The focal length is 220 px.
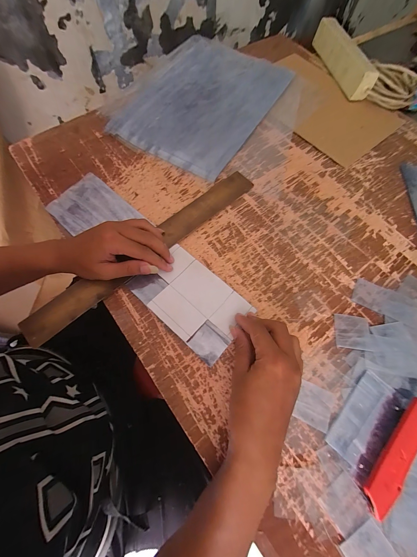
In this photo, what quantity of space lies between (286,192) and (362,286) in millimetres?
210

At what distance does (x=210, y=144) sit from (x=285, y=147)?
15.6 cm

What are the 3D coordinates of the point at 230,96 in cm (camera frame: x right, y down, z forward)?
(4.7, -39.7, 49.0)

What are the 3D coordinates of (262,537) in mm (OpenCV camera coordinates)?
(58, 281, 243)

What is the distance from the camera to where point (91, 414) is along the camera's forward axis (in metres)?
0.320

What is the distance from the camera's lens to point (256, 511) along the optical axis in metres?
0.215

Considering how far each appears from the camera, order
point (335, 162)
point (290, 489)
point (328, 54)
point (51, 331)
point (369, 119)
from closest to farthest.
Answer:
1. point (290, 489)
2. point (51, 331)
3. point (335, 162)
4. point (369, 119)
5. point (328, 54)

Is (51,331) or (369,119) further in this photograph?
(369,119)

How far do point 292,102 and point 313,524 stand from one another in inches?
28.32

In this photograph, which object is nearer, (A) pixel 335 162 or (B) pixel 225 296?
(B) pixel 225 296

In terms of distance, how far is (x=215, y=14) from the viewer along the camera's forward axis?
792mm

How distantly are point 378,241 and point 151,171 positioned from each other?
0.430m

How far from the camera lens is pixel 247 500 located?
0.693ft

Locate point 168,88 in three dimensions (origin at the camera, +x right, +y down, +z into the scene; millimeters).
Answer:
(-90, -433, 510)

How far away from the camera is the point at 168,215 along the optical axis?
0.396 m

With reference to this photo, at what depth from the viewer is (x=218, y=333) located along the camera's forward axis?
0.317 meters

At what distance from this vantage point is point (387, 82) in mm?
504

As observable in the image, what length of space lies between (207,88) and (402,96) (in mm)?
448

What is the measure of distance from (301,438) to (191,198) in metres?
0.395

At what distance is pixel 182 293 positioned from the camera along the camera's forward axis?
1.100ft

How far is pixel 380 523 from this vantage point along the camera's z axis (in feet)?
0.809

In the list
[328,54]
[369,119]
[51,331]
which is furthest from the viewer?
[328,54]

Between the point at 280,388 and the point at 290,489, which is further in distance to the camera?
the point at 290,489
